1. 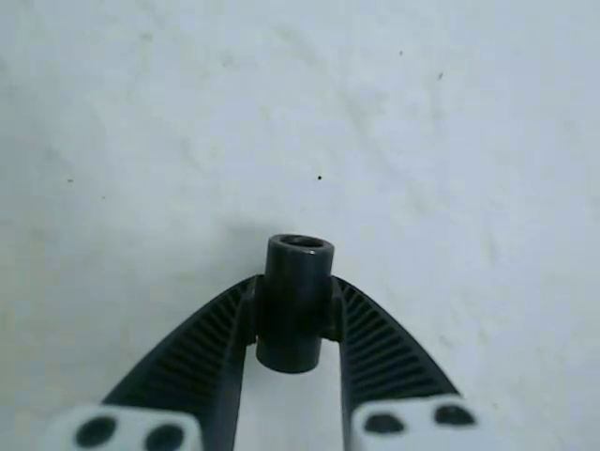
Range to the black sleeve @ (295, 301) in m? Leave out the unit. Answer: 0.115
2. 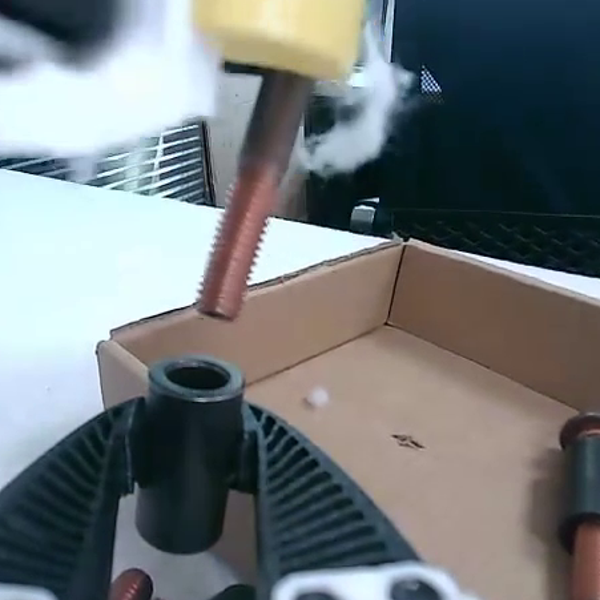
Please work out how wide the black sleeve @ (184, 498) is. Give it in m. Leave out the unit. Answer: 0.021
